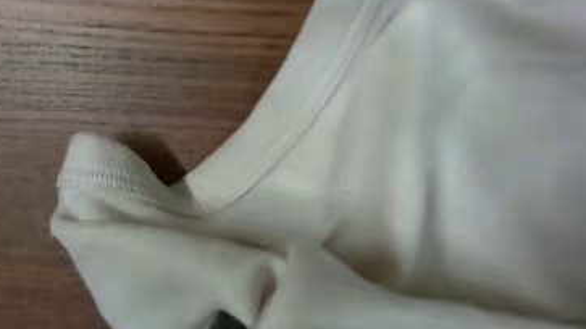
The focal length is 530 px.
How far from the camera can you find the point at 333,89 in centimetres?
13.9

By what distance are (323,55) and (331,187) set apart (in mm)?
36

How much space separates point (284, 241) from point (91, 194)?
0.054 metres

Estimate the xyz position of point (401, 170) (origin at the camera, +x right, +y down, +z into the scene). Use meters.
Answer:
(0.029, 0.001, 0.143)

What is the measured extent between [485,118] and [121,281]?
107 millimetres

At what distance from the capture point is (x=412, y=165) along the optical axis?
142 mm

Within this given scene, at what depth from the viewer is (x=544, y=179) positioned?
146mm

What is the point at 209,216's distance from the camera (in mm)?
144

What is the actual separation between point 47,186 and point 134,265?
0.112ft

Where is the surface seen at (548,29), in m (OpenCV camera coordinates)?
(0.066, -0.035, 0.138)

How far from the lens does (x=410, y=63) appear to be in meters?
0.138

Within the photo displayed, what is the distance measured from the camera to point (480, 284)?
0.150 m

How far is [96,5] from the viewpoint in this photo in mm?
137

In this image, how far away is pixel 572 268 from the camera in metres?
0.150

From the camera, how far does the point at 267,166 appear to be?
14.2cm

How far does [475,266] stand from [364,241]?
3.2 centimetres

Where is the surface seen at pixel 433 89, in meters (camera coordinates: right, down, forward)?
(0.037, -0.020, 0.139)
